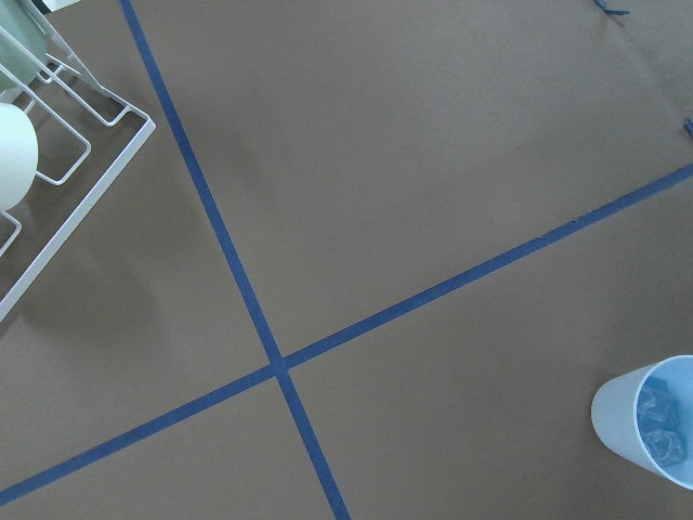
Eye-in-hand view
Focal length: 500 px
the camera and the surface at (x=374, y=245) more than 80 centimeters apart? (Y/N) N
the camera and the surface at (x=639, y=248) more than 80 centimeters apart? (Y/N) N
the camera and the surface at (x=280, y=301) more than 50 centimeters apart? (Y/N) N
the camera and the surface at (x=72, y=53) more than 100 centimeters apart? (Y/N) N
